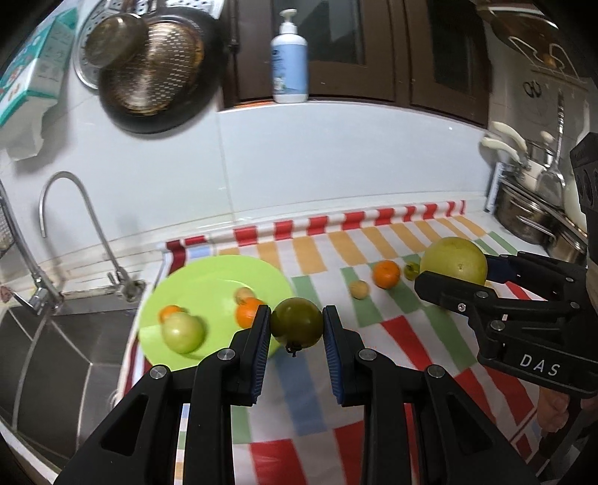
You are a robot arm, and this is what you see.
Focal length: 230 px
Query: What depth does the camera see the spot at pixel 159,353 at, in centimeters? Tell me briefly.
Result: The depth of the spot at pixel 159,353 is 22.3 cm.
Query: What's the range from the camera to the spot at pixel 233,209, in centimeters? Use a full sentence.
Result: The distance between the lens and the spot at pixel 233,209 is 40.6 cm.
Query: So how far away from us is the spot at pixel 332,277 in this picture, in centimeters? Use a full sentence.
Result: The estimated depth of the spot at pixel 332,277 from the camera is 34.7 cm.
Query: I need the actual distance from the spot at pixel 159,353 to the spot at pixel 233,209, not the on-screen one. (in centimeters) Use a full sentence.
Result: The straight-line distance between the spot at pixel 159,353 and the spot at pixel 233,209 is 27.8 cm.
Query: For this image, determine the depth of the spot at pixel 310,247. (in centimeters) Use a full sentence.
Result: The distance from the camera to the spot at pixel 310,247 is 41.4 cm.
Query: Give me the range from the camera to the spot at pixel 314,446. (in centimeters) Use a full sentence.
Result: Along the camera's viewing axis, the spot at pixel 314,446 is 15.5 cm out.
Query: Is distance camera to the spot at pixel 153,152 smaller than 43 cm? Reply YES or NO.
Result: YES
